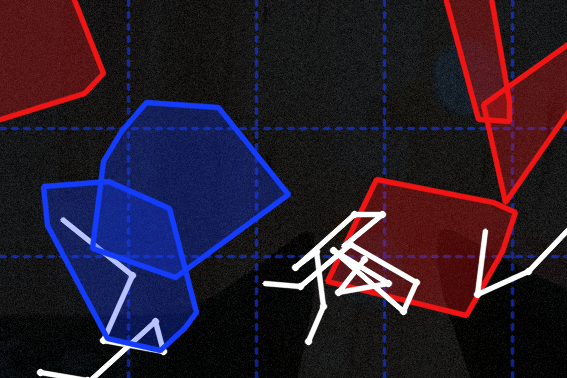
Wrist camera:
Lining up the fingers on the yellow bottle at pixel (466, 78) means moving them 3.7 centimeters right and 5.1 centimeters up.
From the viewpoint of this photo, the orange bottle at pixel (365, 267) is 12.5 centimeters away.
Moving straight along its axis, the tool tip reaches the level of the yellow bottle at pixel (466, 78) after 3.4 centimeters.
